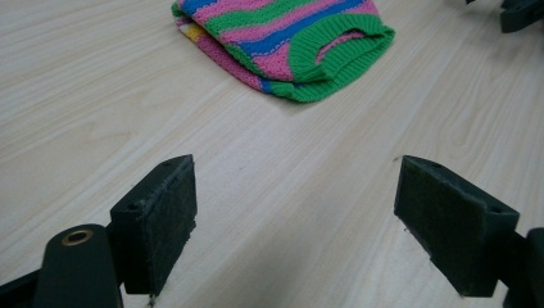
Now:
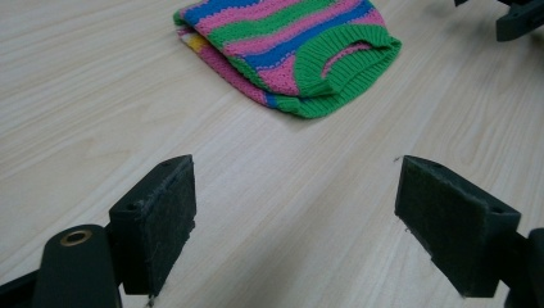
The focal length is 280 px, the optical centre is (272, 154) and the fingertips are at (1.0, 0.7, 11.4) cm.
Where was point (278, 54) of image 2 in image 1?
[273, 42]
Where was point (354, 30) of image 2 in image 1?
[348, 19]
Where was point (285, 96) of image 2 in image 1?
[280, 82]
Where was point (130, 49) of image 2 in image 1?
[130, 39]
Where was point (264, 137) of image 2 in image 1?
[260, 121]
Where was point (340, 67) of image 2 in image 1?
[334, 54]
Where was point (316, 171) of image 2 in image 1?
[310, 152]
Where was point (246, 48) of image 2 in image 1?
[242, 35]
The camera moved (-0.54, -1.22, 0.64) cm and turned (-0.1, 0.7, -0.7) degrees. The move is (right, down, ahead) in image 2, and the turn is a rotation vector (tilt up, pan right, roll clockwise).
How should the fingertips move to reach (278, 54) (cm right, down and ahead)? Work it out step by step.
In image 1: (273, 42)
Lens distortion: small
With the camera's turn undone = (273, 42) rotated by (0.1, -0.7, 0.7) degrees = (271, 41)
Disparity in y = 41 - 54 = -13 px
Pixels from centre = 41 - 154 = -113 px
Depth = (focal length * move down - pixels from centre * move ahead) / disparity = (280 * (-1.22) - (-113) * 0.64) / (-13) = (-341.6 - (-72.32)) / (-13) = -269.28 / (-13) = 20.7 cm
Right of the camera = (x - centre x) * depth / focal length = (278 - 272) * 20.7 / 280 = 0.4 cm
Down from the camera = (y - centre y) * depth / focal length = (54 - 154) * 20.7 / 280 = -7.4 cm
Offset = (right, down, depth) - fingertips = (0.4, -7.4, 20.7) - (1.0, 0.7, 11.4) = (-0.6, -8.1, 9.3) cm
Would closing now pinch that exact spot? no
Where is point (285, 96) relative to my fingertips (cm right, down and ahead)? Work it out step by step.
In image 1: (280, 82)
Lens distortion: small, but the point shifts too little to triangulate reliably
Depth ≈ 19.3 cm
Right of the camera = (x - centre x) * depth / focal length = (285 - 272) * 19.3 / 280 = 0.9 cm
Down from the camera = (y - centre y) * depth / focal length = (96 - 154) * 19.3 / 280 = -4.0 cm
Offset = (right, down, depth) - fingertips = (0.9, -4.0, 19.3) - (1.0, 0.7, 11.4) = (-0.1, -4.7, 7.9) cm
Would closing now pinch that exact spot? no
